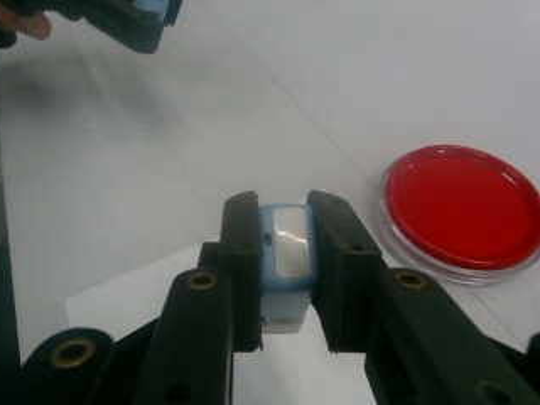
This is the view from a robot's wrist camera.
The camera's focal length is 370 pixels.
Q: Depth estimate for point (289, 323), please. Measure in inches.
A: Maybe 4.1 inches.
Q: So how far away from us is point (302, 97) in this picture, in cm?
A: Looks like 26.4 centimeters.
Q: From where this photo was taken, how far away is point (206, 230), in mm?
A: It's 200 millimeters away.
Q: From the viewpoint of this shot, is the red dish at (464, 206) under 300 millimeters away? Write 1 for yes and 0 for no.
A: 1
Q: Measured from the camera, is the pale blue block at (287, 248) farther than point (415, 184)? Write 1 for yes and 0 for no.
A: 0
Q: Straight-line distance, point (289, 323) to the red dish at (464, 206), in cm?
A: Somewhere around 13.0 centimeters.
